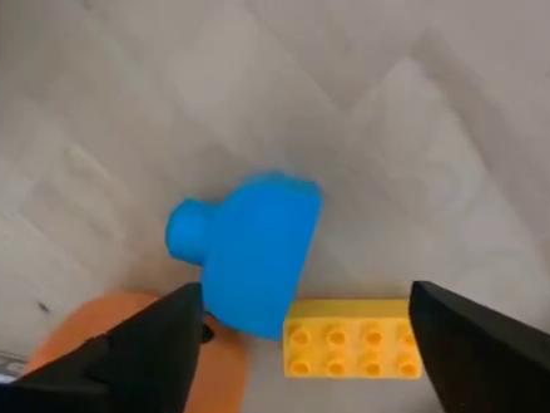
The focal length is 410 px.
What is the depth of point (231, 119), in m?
0.178
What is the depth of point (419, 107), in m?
0.170
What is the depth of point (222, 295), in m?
0.166
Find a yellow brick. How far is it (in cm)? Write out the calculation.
Pixel: (348, 339)
Edge pixels: (352, 300), (352, 377)
Span in the image = 377 − 300 = 77 px
True span ≈ 3.4 cm
Depth = focal length × true span / span in the image = 410 × 3.4 / 77 = 18.1 cm
